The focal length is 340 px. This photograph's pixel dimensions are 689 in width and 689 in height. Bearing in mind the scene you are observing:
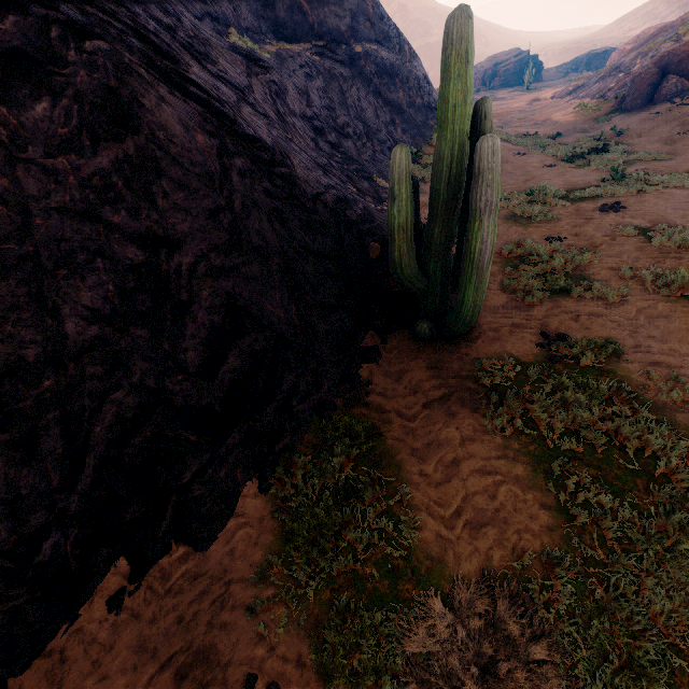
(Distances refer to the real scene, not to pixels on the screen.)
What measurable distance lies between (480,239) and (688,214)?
28.6 feet

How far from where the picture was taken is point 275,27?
15273 millimetres

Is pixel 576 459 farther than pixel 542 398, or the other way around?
pixel 542 398

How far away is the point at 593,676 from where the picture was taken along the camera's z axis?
2.52m

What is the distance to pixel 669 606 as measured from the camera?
108 inches

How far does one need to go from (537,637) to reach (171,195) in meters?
5.19

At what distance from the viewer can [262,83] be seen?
886cm

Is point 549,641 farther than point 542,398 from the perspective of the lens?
No

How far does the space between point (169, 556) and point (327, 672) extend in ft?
6.03

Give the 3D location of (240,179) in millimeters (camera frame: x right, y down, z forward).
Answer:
(-1434, -2280, 4754)

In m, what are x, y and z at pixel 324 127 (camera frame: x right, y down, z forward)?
(-0.68, -7.45, 11.84)

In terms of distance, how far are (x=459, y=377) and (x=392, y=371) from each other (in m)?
0.98

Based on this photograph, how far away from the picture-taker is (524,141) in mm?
17516

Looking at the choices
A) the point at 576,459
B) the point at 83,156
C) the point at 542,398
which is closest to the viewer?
the point at 83,156

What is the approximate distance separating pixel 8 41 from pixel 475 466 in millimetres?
6204

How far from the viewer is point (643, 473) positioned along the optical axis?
3711 mm

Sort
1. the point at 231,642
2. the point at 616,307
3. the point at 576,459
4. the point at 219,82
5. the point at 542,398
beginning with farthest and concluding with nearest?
the point at 219,82
the point at 616,307
the point at 542,398
the point at 576,459
the point at 231,642

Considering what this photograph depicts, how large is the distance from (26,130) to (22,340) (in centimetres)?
191

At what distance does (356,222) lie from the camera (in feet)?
23.0

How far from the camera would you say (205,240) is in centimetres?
406

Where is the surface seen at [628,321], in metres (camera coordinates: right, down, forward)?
(4.75, -0.39, 5.77)

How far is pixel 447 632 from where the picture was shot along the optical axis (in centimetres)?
249

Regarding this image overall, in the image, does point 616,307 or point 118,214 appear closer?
point 118,214
